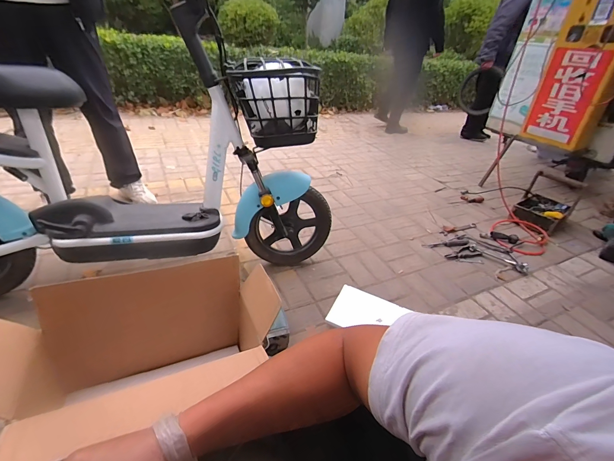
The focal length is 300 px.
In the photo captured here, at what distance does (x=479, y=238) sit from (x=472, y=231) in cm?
5.6

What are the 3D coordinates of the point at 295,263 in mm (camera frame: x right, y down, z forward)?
(-48, 137, 1256)

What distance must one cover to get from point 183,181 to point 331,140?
1372 millimetres

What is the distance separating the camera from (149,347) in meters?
0.740

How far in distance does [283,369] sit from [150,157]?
81.60 inches

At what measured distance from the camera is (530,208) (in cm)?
170.1

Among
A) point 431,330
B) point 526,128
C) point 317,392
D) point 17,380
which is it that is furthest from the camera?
point 526,128

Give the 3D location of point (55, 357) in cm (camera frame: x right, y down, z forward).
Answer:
(-51.5, 26.0, 62.1)

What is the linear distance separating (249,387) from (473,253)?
139.4cm

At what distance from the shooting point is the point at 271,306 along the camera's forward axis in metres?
0.624

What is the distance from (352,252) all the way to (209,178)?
0.683m

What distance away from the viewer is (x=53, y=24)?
1020 millimetres

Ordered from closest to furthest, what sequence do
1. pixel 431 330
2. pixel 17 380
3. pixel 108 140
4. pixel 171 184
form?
pixel 431 330
pixel 17 380
pixel 108 140
pixel 171 184

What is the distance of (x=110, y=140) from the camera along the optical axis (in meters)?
1.319

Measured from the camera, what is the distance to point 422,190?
199.3cm

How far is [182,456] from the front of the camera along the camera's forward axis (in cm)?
28.0

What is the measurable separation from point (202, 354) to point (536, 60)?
222.4 cm

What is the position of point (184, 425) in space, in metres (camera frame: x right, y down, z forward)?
(-0.118, 0.187, 0.292)

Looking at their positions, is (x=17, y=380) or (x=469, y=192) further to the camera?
(x=469, y=192)

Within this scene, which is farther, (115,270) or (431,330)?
(115,270)

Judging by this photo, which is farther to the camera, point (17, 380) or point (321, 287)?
point (321, 287)

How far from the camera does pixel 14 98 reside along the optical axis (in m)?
0.782

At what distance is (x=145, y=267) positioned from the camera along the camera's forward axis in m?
1.184
